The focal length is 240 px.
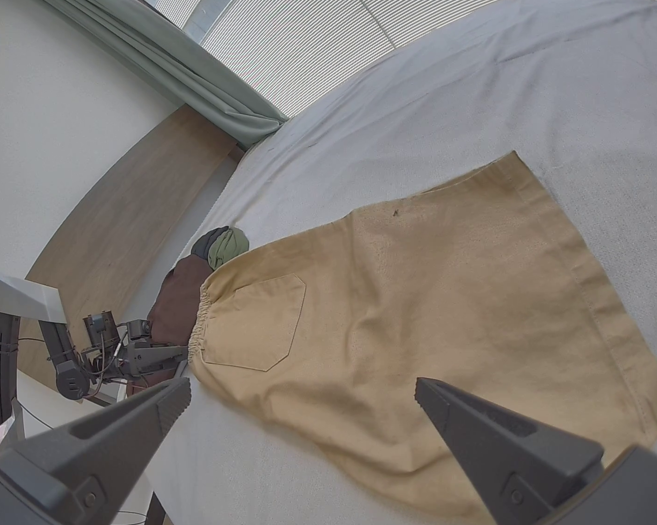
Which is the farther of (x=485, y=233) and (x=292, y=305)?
(x=292, y=305)

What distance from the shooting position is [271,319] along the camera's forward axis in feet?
0.910

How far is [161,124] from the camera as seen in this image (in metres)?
0.946

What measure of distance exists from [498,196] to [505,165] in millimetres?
29

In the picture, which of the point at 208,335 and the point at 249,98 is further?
the point at 249,98

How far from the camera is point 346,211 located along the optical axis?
1.107 ft

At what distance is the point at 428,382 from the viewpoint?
0.280 ft

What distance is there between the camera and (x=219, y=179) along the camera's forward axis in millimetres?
1160

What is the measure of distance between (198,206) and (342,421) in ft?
3.806

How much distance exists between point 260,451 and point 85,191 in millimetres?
1145

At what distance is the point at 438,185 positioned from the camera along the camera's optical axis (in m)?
0.236

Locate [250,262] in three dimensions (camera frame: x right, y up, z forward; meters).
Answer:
(-0.111, 0.001, 0.331)

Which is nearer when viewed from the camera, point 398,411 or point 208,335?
point 398,411

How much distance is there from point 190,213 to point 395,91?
97.5 centimetres

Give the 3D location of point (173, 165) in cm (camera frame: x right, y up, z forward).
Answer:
(-73.9, 47.1, 96.6)

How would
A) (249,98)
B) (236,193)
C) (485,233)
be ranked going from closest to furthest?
(485,233)
(236,193)
(249,98)

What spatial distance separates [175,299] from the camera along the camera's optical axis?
0.479 m

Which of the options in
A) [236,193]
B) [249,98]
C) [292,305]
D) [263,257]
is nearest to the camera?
[292,305]

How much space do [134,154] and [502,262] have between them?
1.303 metres

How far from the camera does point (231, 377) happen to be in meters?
0.235

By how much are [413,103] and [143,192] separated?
1.062 meters

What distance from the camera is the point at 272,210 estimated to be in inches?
20.56

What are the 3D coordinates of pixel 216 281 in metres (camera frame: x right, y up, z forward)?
(-0.177, -0.030, 0.357)
